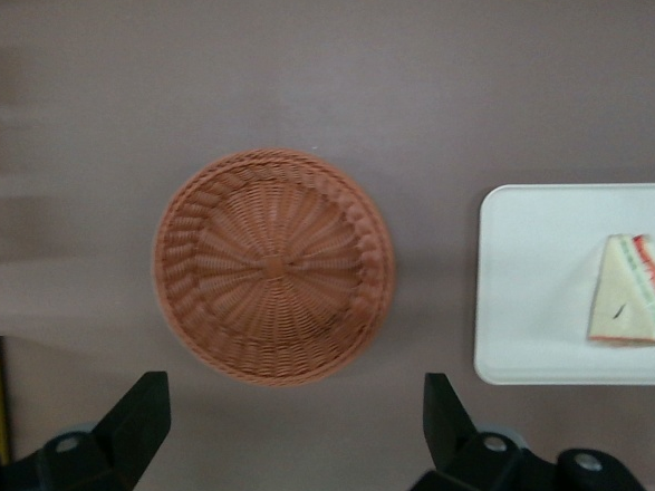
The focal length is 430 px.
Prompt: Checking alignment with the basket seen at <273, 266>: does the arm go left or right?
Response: left

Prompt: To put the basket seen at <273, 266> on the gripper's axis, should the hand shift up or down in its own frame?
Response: down

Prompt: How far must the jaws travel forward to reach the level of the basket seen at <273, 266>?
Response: approx. 15.6 inches

